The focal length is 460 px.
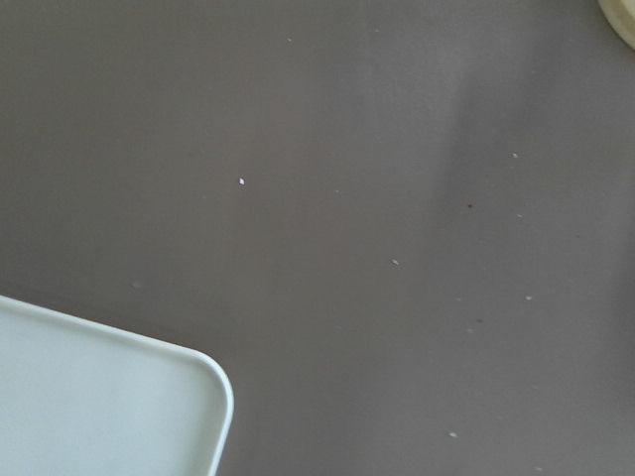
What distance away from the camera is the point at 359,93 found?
12.14 inches

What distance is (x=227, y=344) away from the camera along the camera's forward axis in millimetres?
298

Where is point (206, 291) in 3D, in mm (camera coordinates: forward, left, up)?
(302, 74, -36)

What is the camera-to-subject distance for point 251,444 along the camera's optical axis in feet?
0.953

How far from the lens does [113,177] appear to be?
0.315 m

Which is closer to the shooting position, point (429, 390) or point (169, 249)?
point (429, 390)

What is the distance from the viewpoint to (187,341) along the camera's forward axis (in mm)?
300

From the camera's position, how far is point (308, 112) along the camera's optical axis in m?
0.310

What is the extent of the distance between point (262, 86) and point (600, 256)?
0.246 meters

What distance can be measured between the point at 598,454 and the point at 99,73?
0.410m

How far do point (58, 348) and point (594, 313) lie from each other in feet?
1.134

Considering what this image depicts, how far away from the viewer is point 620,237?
28.8 cm

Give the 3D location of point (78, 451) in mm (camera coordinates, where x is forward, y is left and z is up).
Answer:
(294, 154, -139)

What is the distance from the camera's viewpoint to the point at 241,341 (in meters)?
0.298

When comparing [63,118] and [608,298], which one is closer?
[608,298]

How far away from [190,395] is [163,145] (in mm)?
168

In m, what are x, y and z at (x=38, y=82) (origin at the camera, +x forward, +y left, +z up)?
(0.326, 0.200, 0.110)

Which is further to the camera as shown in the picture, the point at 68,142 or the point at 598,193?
the point at 68,142

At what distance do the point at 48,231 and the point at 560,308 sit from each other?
34.1 cm

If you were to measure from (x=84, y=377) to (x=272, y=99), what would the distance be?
0.222 m

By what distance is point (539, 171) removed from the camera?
0.969 feet
